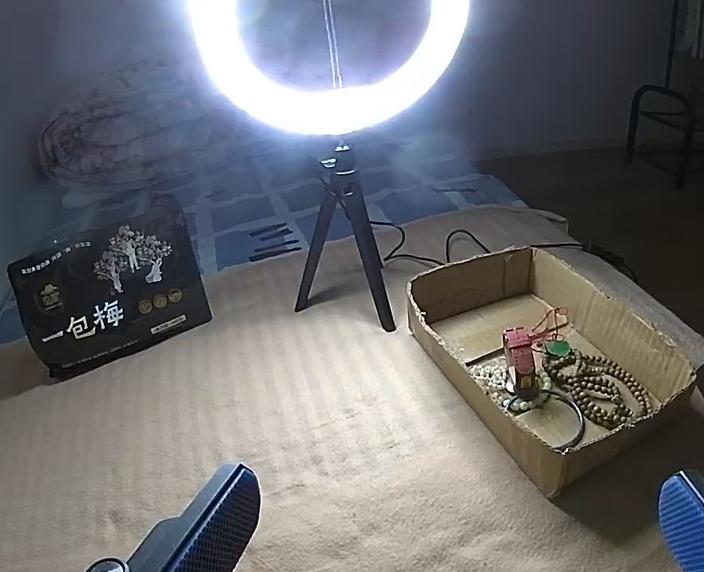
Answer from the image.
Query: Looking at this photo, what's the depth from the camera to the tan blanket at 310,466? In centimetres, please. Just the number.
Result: 39.9
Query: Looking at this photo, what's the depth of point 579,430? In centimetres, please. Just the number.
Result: 37.4
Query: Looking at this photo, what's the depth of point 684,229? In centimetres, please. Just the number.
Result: 134.8
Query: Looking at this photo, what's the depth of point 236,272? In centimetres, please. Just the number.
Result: 68.5
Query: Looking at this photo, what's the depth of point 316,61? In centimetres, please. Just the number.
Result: 45.0
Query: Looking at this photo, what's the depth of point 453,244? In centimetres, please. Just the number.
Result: 68.6
